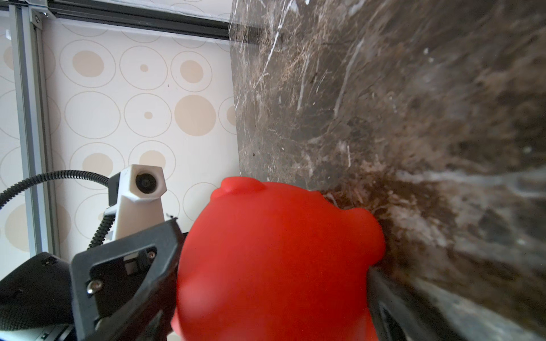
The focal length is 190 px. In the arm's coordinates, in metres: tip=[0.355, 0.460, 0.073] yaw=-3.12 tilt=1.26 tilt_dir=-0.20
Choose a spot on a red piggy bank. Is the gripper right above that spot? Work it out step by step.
Red piggy bank: pixel (277, 257)
Spot straight below the gripper: (365, 254)
Offset right in the image ≈ 0.011 m, ignoring height (the point only appears left of the landing spot because of the viewpoint)
Offset up in the image ≈ 0.020 m
Image right, in the arm's axes = (cos(yaw), sin(yaw)) = (cos(-3.12), sin(-3.12)) = (-1.000, -0.022)
Image up, in the arm's axes = (-sin(yaw), cos(yaw)) = (0.022, -1.000)
Move = offset right × image right + offset up × image up = 0.011 × (-1.000, -0.022) + 0.020 × (0.022, -1.000) = (-0.011, -0.020) m
Goal = tip + move = (0.355, 0.460) + (-0.011, -0.020) = (0.344, 0.440) m
Length of the move = √((-0.011)² + (-0.020)²) = 0.023 m
Lined up (within 0.02 m)? 0.023 ≥ 0.02, so no
